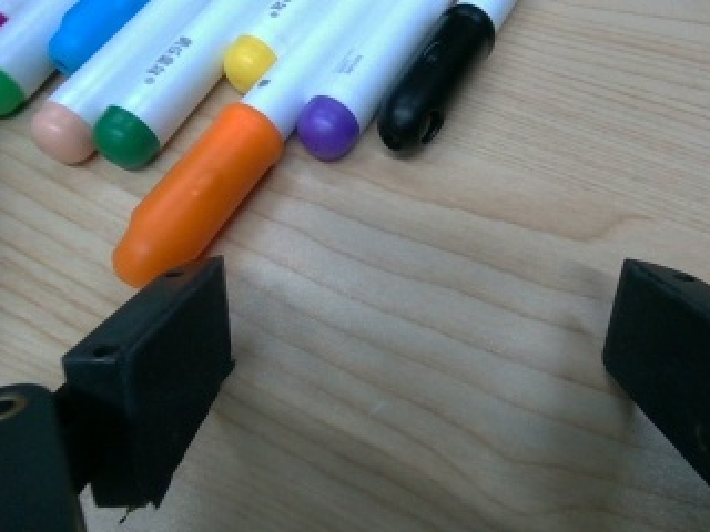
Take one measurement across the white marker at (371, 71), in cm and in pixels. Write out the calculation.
Actual size ≈ 1.3 cm
Endpoints: (346, 54), (388, 83)
Size in pixels = √((388 - 346)² + (83 - 54)²) = 51 px
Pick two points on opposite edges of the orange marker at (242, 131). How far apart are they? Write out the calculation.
Actual size ≈ 1.6 cm
Endpoints: (221, 114), (276, 159)
Size in pixels = √((276 - 221)² + (159 - 114)²) = 71 px
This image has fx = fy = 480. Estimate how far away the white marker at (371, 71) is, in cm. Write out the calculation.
Depth = focal length · actual size / size in pixels = 480 · 1.3 / 51 = 12.2 cm
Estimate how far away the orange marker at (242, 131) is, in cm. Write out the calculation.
Depth = focal length · actual size / size in pixels = 480 · 1.6 / 71 = 10.8 cm
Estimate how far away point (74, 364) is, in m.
0.06
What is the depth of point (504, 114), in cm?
13.5
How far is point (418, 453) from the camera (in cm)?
9.5
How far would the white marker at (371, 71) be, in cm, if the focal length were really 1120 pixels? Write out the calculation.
Depth = focal length · actual size / size in pixels = 1120 · 1.3 / 51 = 28.5 cm
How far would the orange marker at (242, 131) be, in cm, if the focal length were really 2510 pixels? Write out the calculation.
Depth = focal length · actual size / size in pixels = 2510 · 1.6 / 71 = 56.6 cm
